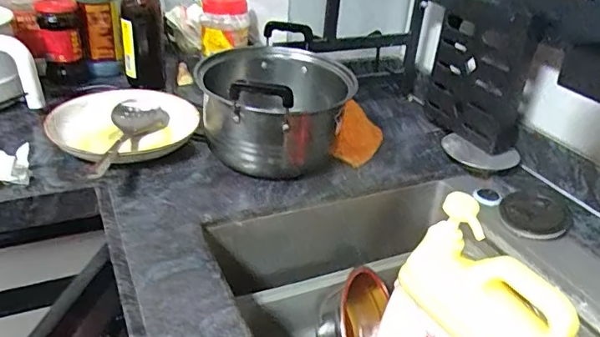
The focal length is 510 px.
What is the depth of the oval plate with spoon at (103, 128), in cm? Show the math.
Opposite edges: (57, 146), (191, 103)
True size parallel to the image plane ≈ 20.3 cm
Apparent size = √((191 - 57)² + (146 - 103)²) = 141 px
Depth = focal length × true size / apparent size = 510 × 20.3 / 141 = 73.4 cm
